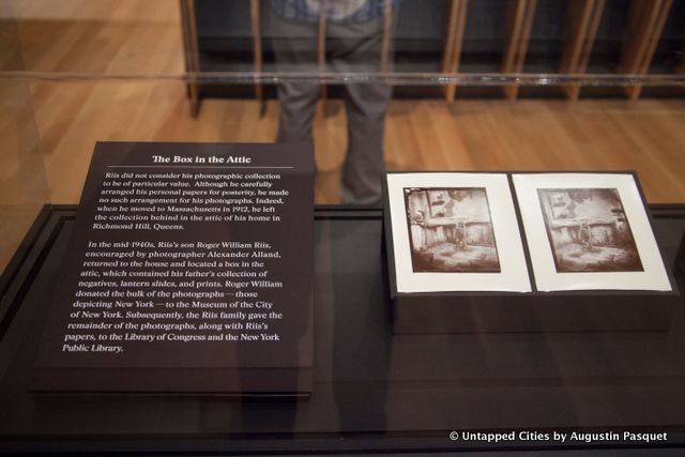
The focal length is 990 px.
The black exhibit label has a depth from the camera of 102.3 cm.
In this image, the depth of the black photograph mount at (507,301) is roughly 107.0 cm.
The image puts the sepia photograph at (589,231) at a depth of 111.2 cm.
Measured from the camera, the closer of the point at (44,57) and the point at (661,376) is the point at (661,376).
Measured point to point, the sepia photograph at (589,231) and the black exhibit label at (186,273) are 44.8 cm apart.
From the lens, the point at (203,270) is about 102.7 cm away.
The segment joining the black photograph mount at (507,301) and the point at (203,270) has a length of 32.7 cm.
